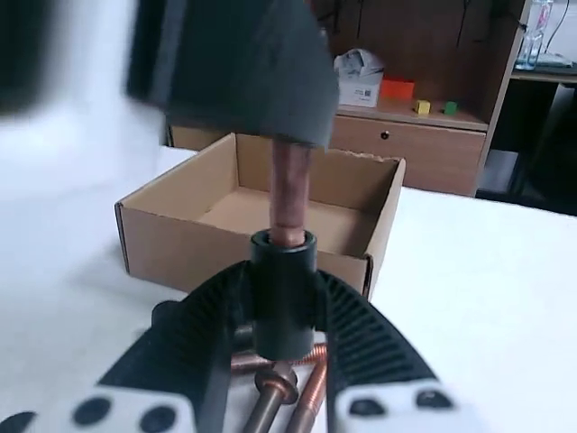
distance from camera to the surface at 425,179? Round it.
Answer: About 113 centimetres.
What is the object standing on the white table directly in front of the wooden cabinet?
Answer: It is an open cardboard box.
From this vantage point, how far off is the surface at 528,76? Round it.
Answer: About 121 centimetres.
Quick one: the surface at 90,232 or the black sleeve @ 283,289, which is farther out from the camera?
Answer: The surface at 90,232.
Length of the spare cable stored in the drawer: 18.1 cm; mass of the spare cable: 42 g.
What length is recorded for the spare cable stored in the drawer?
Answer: 18.1 cm
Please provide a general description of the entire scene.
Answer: A gripper with dark fingers holds a black cylindrical piece above a white table, with a copper-coloured rod extending from its top. Several copper-coloured bolts lie on the table below, and an open cardboard box stands behind them. A wooden cabinet with a few small items on it is visible in the background.
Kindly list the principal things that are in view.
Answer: In view are gripper fingers, a black cylindrical piece, copper-coloured bolts, a cardboard box, a white table, a wooden cabinet, small yellow and green blocks, and a clear bottle.
